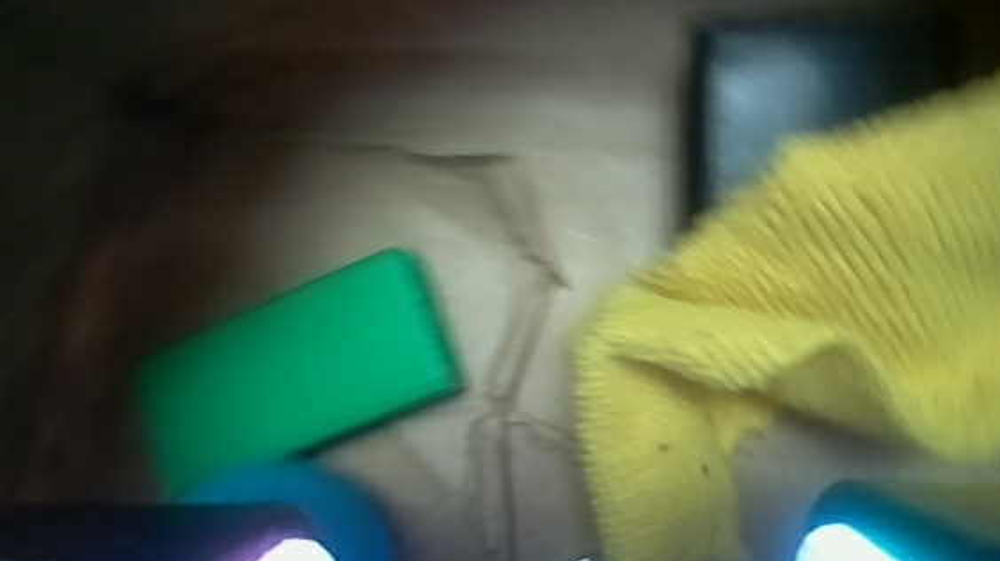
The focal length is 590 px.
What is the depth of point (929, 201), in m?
0.08
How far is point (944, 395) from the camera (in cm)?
9.1
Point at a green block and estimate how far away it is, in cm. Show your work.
Location: (333, 357)
Opposite edges: (264, 304), (317, 442)
Size in pixels = sqrt((317 - 264)**2 + (442 - 304)**2) = 148 px
True size ~ 3.0 cm
Depth = focal length * true size / size in pixels = 590 * 3.0 / 148 = 12.0 cm
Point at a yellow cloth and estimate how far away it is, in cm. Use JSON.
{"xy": [917, 281], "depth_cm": 8.6}
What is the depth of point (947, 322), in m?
0.09
